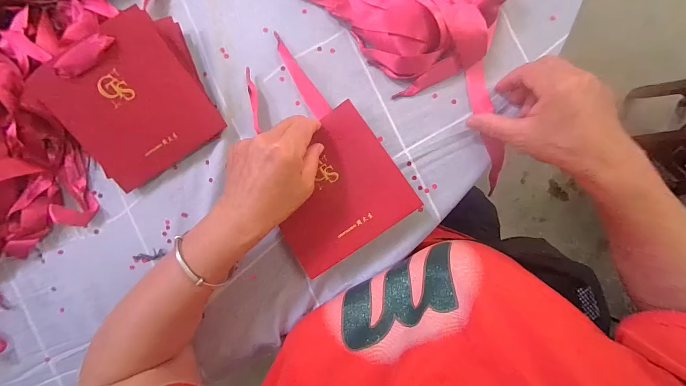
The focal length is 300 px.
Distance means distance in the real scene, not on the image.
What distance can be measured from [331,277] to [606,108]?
0.304 metres

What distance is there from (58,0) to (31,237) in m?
0.277

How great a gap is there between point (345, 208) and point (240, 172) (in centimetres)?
11.2

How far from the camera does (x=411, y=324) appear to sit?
10.09 inches

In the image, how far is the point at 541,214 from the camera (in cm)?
118.4

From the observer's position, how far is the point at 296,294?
0.336 m

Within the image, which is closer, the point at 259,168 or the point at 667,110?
the point at 259,168

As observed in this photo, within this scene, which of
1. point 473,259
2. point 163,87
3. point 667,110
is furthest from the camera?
point 667,110

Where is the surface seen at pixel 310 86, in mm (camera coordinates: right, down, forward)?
(-37, -121, 336)

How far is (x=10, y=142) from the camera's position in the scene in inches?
12.50

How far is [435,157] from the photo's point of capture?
1.092 ft

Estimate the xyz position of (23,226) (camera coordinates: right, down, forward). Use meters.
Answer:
(-0.351, 0.037, 0.325)

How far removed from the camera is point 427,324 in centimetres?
24.6

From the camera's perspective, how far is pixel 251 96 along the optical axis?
33.4 centimetres

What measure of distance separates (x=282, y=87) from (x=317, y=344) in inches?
10.83

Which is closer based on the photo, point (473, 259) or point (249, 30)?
point (473, 259)

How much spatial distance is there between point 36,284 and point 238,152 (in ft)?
1.062

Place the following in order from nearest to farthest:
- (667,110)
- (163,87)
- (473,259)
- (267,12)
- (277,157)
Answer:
(277,157)
(473,259)
(163,87)
(267,12)
(667,110)

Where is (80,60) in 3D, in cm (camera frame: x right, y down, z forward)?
(-25.3, -12.7, 28.5)

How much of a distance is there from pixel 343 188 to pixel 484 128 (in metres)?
0.156

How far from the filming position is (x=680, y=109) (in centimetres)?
106.8

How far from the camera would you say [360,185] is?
1.027 feet

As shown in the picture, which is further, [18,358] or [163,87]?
[18,358]
